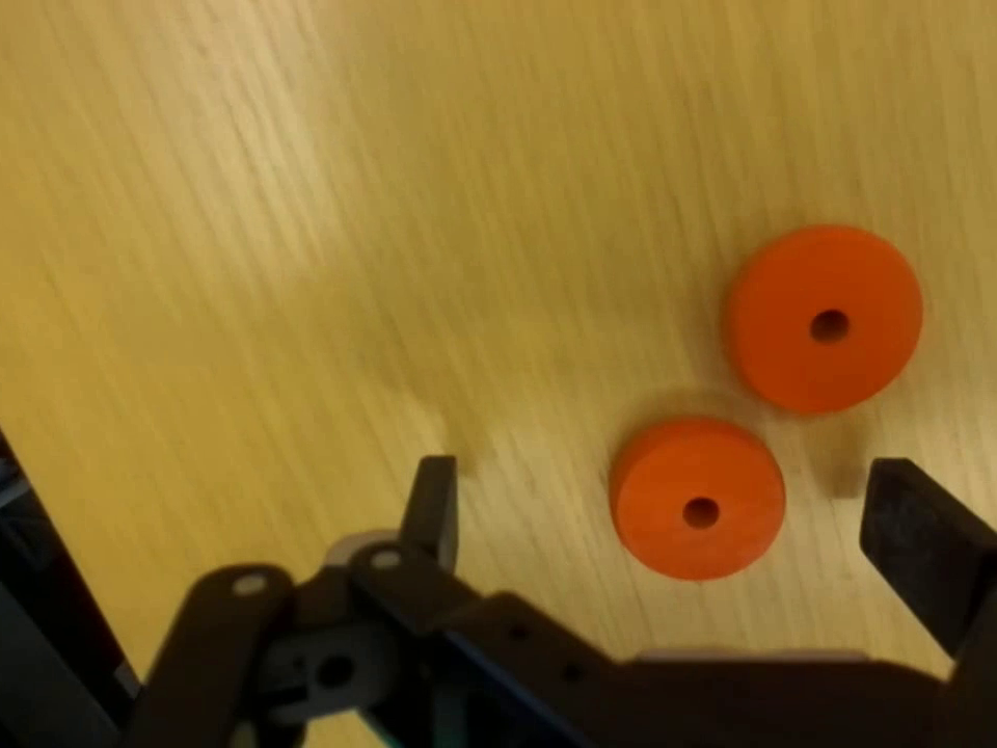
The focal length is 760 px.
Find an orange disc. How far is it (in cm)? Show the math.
Position in the image: (695, 481)
Endpoints: (611, 498), (784, 498)
Size in the image = 784 - 611 = 173 px
Real size ~ 3.6 cm
Depth = focal length * real size / size in the image = 760 * 3.6 / 173 = 15.8 cm
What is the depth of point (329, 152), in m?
0.15
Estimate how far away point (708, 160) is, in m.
0.15
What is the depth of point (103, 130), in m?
0.15
